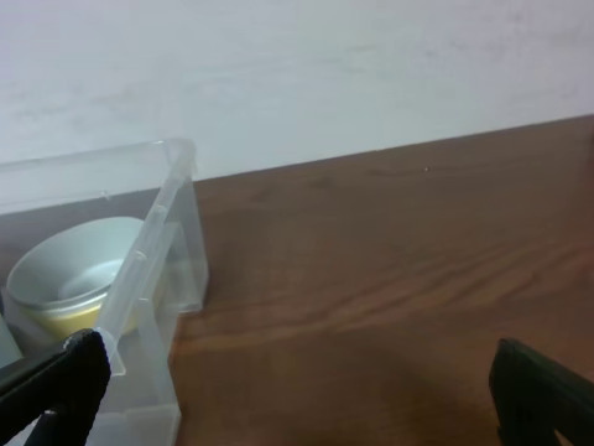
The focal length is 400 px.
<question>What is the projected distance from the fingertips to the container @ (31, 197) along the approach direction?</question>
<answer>11.1 inches.</answer>
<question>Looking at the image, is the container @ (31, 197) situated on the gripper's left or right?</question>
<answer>Left.</answer>
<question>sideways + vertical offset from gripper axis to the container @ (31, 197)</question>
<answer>Left by 9.9 inches and down by 2.6 inches.</answer>
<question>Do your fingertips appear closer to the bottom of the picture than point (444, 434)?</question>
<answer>No.</answer>
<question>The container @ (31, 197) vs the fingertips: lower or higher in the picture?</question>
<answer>Higher.</answer>
